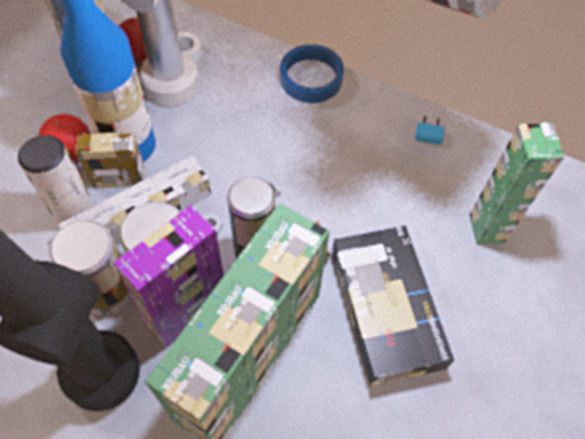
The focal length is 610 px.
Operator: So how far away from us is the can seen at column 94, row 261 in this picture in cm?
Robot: 63.0cm
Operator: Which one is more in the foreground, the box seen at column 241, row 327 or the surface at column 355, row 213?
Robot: The box seen at column 241, row 327
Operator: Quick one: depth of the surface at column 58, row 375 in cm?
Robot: 65.8cm
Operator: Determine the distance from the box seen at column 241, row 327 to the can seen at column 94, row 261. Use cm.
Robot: 18.6cm
